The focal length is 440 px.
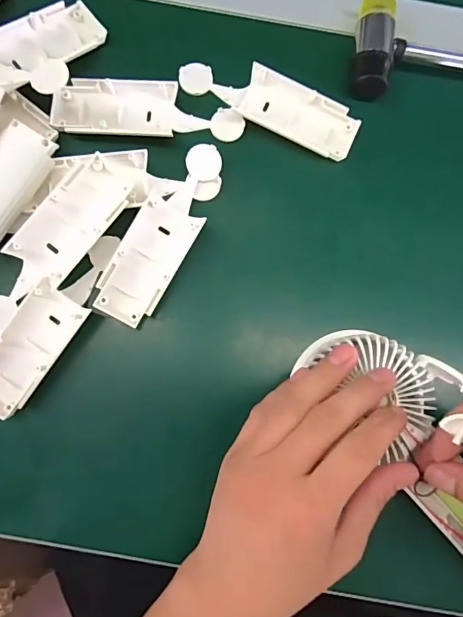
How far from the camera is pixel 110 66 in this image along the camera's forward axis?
0.332 meters

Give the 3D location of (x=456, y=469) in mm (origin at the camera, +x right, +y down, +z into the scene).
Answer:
(124, 89, 244)

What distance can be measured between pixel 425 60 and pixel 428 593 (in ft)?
1.258

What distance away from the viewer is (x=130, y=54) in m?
0.338

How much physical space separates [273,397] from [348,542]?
0.086 m

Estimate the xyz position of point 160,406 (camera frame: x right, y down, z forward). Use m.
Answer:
(-0.048, 0.067, 0.301)

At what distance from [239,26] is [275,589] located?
1.270 ft

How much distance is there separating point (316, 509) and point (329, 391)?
0.060 m

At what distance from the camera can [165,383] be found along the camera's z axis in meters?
0.304

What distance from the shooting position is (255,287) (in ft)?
1.089

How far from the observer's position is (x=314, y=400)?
238 mm

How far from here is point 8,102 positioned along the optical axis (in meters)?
0.305

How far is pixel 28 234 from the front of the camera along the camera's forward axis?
0.277 metres

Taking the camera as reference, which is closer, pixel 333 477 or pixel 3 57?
pixel 333 477

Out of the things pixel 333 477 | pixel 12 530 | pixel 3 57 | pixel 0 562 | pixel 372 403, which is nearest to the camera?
pixel 333 477

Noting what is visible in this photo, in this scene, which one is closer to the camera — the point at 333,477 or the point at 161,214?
the point at 333,477

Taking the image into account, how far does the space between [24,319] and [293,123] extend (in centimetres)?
22.9

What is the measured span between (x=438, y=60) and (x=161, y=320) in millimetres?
276

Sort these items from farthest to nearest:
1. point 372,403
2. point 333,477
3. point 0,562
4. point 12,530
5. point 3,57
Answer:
point 0,562 > point 3,57 > point 12,530 > point 372,403 > point 333,477

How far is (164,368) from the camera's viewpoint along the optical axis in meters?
0.305

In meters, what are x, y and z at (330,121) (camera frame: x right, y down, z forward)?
(0.072, -0.137, 0.322)

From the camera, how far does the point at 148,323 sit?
0.996 ft

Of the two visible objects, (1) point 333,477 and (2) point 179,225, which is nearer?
(1) point 333,477
